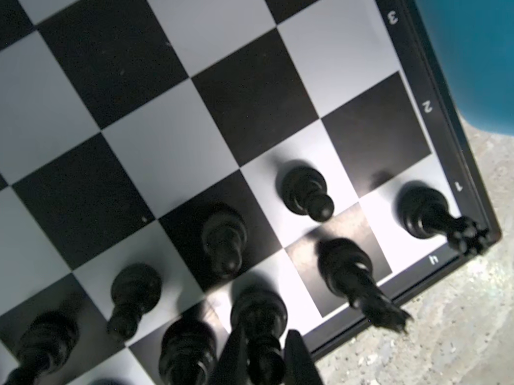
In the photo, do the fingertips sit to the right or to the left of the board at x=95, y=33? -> right
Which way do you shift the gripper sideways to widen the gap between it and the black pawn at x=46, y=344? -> right
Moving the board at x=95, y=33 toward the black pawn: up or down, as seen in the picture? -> down
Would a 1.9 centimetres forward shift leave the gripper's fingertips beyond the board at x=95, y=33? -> no
